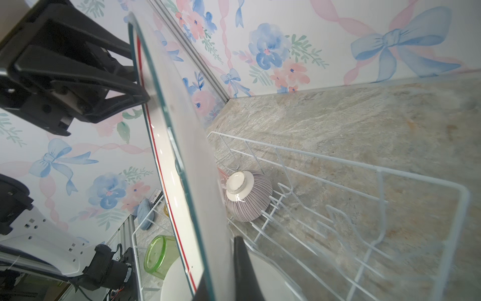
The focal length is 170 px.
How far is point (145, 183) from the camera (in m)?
0.797
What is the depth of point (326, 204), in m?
0.276
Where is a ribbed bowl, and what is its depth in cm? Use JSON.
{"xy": [246, 209], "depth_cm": 32.9}
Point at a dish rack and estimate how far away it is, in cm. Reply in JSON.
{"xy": [329, 233], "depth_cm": 27.1}
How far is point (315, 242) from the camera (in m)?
0.274
